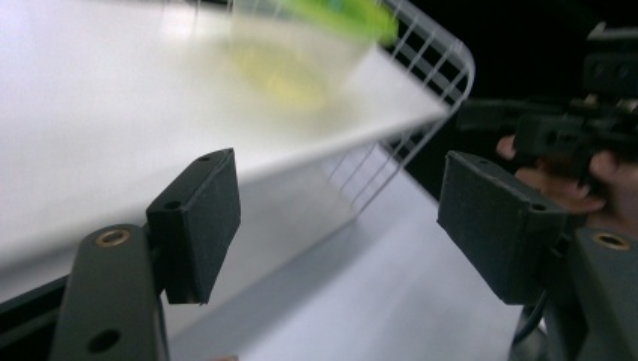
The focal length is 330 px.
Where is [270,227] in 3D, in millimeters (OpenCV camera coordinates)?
(-56, 54, 372)

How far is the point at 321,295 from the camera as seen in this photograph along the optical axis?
359mm

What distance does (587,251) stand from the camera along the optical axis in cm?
6.2

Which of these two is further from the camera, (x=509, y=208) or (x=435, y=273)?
(x=435, y=273)

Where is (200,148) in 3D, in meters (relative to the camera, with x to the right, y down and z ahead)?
(-0.063, -0.017, 0.174)

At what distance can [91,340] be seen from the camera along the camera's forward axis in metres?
0.05

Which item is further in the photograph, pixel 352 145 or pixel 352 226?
pixel 352 226

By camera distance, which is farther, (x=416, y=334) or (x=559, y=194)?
(x=416, y=334)

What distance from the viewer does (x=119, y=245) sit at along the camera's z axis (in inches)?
2.59

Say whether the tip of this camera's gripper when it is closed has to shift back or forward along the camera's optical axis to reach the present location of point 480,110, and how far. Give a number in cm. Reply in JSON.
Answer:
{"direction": "forward", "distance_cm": 16.2}

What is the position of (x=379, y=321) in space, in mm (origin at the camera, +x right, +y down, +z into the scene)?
(70, 161, 374)

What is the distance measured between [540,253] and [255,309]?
0.29m

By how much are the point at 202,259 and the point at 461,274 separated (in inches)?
19.84

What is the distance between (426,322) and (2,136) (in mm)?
427

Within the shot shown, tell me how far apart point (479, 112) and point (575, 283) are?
9.38 inches

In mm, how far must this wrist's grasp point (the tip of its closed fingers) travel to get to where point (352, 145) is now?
133

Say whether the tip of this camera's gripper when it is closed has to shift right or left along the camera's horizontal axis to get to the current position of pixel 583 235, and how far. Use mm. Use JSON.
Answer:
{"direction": "right", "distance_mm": 49}

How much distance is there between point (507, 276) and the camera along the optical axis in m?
0.08

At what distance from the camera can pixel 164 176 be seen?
0.15 metres

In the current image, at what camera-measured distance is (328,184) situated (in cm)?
47.0

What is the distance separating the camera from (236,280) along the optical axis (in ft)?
1.04

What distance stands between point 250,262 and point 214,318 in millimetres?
63

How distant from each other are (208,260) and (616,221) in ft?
0.94

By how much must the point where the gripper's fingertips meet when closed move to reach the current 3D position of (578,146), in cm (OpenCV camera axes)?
(16.6, -1.8, 10.5)

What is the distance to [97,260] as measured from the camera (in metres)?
0.06

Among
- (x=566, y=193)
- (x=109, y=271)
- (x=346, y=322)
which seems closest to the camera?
(x=109, y=271)

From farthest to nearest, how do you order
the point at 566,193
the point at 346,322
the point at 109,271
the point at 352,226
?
1. the point at 352,226
2. the point at 346,322
3. the point at 566,193
4. the point at 109,271
